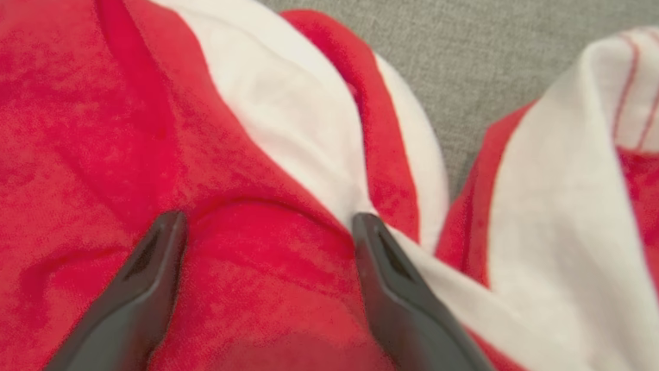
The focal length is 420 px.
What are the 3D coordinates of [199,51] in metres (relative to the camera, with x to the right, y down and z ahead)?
(-0.034, -0.036, 0.109)

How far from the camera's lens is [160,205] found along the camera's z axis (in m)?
0.102

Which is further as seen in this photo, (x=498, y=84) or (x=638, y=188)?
(x=498, y=84)

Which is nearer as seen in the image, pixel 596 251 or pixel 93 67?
pixel 596 251

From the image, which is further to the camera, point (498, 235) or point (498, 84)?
point (498, 84)

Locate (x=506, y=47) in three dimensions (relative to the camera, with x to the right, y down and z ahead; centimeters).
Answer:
(5.2, -4.1, 13.6)

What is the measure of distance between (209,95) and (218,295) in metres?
0.049

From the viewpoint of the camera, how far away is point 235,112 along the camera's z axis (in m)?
0.103

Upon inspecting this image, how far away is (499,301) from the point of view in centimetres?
8.4

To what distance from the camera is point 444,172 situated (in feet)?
0.371

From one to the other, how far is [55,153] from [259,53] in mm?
58

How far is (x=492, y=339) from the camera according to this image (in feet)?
0.268

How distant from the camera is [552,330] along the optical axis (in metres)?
0.084

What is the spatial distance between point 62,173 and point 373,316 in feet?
0.270

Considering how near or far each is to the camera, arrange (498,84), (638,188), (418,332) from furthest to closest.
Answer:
(498,84) → (638,188) → (418,332)

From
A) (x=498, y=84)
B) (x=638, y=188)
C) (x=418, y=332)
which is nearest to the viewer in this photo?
(x=418, y=332)

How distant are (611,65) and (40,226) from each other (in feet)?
0.427

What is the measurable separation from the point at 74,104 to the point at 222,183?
46mm

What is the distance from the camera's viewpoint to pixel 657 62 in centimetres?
9.3

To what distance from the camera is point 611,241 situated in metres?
0.081

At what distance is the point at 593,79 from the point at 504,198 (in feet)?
0.097

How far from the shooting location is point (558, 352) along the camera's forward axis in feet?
0.256

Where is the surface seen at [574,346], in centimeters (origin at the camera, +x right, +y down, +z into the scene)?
(4.4, 2.9, 8.2)
